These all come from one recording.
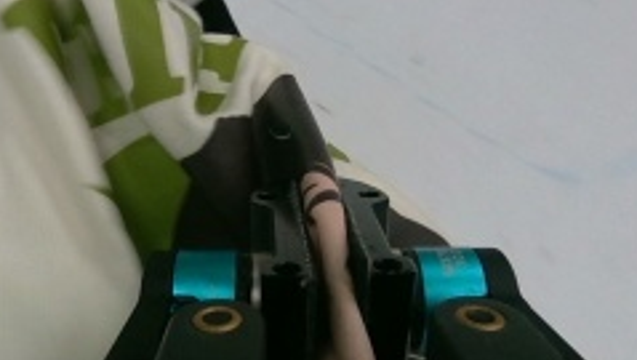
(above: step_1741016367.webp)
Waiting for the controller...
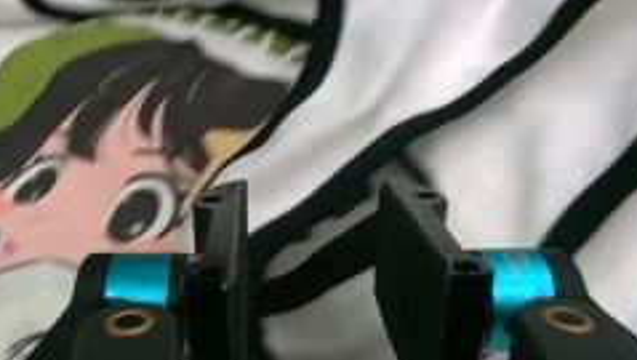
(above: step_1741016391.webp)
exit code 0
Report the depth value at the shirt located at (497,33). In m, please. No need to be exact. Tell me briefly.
0.20 m, roughly.
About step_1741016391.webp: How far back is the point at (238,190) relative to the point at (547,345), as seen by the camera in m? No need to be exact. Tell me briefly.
That's about 0.03 m.
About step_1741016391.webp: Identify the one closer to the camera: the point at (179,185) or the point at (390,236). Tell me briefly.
The point at (390,236) is closer to the camera.
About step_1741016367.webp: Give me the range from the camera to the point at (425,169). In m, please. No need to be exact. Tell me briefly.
0.18 m from the camera.
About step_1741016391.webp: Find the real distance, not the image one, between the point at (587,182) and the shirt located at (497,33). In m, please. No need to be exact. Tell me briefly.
Close to 0.07 m.
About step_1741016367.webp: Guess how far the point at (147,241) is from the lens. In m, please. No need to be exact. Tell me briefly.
About 0.15 m.
